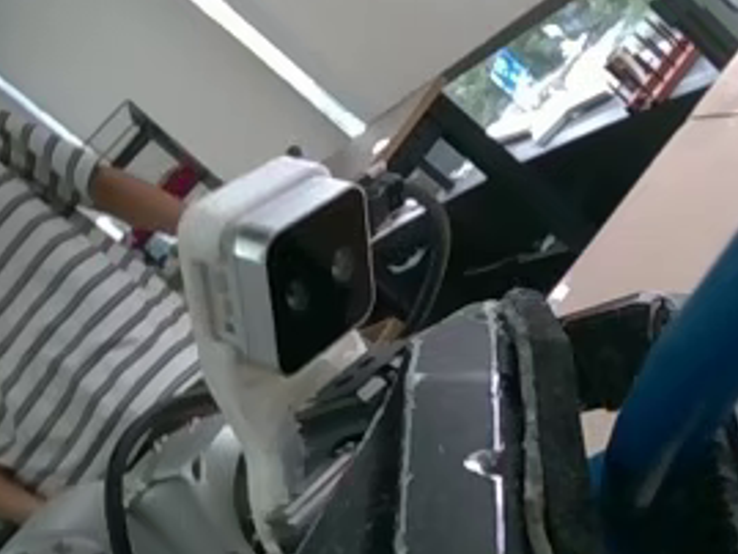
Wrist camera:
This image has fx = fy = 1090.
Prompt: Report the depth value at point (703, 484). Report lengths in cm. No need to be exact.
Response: 7 centimeters.

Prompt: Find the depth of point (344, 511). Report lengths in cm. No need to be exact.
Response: 7 centimeters.

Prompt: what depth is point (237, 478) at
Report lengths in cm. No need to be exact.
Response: 32 centimeters.

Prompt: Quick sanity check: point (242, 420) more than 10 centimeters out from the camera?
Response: Yep.

